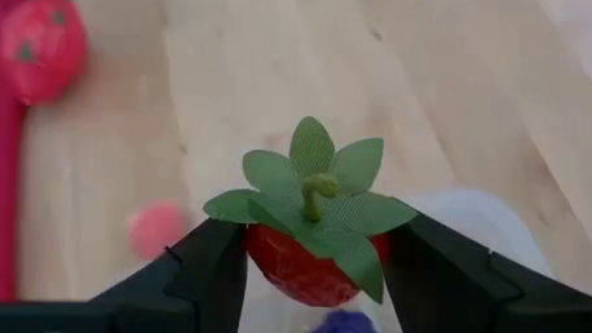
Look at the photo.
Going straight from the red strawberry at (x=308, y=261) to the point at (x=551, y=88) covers 221 millimeters.
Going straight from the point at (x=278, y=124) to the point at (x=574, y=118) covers 162 millimeters.
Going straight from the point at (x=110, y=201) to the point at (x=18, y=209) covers 55 millimeters.
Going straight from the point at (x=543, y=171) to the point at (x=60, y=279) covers 261 millimeters.
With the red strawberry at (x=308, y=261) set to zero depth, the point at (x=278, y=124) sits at 160 millimeters.
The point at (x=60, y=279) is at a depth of 217 millimeters.
